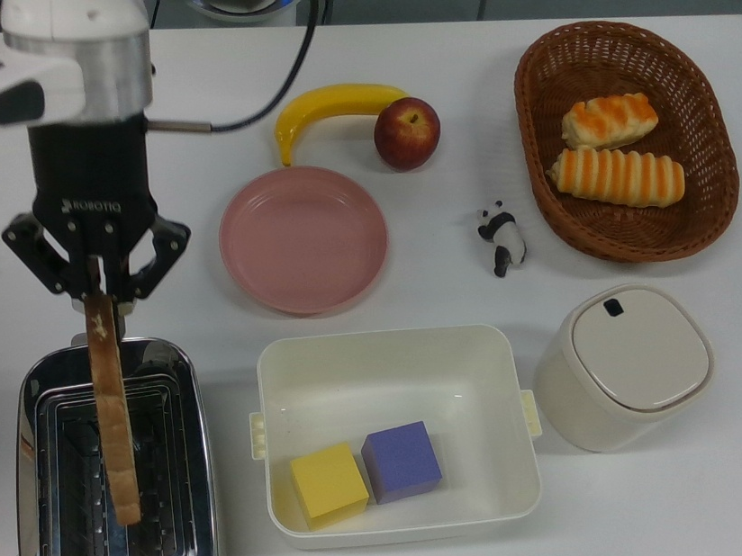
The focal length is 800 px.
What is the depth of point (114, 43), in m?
0.47
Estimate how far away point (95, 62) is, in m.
0.47
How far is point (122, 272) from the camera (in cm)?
57.4
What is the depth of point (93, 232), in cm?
55.7
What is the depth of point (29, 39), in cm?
46.1
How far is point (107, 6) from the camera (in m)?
0.46
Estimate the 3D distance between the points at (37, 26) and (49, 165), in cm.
8.7
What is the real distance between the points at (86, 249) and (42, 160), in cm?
7.6
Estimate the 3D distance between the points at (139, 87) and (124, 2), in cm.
5.0
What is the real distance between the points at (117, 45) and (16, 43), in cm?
5.8
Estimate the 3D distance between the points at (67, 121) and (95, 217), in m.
0.08
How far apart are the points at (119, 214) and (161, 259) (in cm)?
4.3
